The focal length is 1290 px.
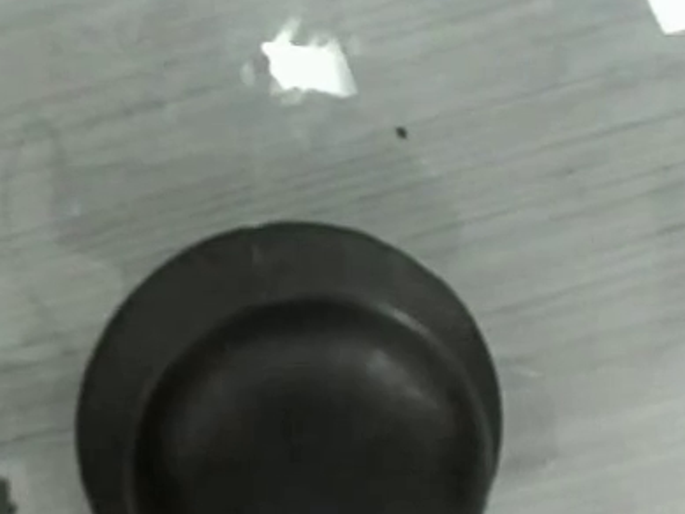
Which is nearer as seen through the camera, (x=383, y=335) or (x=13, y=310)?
(x=383, y=335)

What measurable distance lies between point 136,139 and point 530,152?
66 mm

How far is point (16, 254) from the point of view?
214mm

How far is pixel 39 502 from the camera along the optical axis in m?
0.219

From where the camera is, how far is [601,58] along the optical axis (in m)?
0.227

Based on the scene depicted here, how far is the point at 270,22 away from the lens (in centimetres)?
21.7

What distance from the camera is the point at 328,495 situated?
6.87 inches

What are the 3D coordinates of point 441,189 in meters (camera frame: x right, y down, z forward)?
(0.016, -0.011, 0.225)

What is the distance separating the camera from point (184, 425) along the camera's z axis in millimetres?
172

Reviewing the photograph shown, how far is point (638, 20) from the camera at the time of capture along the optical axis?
0.228 metres

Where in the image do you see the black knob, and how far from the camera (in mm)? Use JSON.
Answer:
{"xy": [316, 467], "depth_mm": 174}

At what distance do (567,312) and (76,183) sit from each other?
87 millimetres

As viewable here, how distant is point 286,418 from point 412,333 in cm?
2.1

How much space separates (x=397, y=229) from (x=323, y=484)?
0.205 ft

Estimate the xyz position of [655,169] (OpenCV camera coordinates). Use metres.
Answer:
(0.051, -0.014, 0.231)

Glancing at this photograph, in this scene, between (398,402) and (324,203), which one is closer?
(398,402)

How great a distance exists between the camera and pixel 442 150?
225 millimetres
